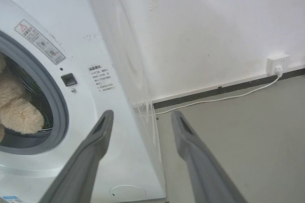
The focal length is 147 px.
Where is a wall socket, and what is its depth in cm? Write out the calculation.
Pixel: (276, 63)
Opposite edges: (266, 64), (288, 64)
Size in the image = 288 − 266 = 22 px
Physical size ≈ 10.6 cm
Distance = focal length × physical size ÷ size in the image = 147 × 10.6 ÷ 22 = 70.8 cm
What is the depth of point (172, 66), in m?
0.79
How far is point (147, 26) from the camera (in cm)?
69.8
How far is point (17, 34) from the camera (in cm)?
23.0
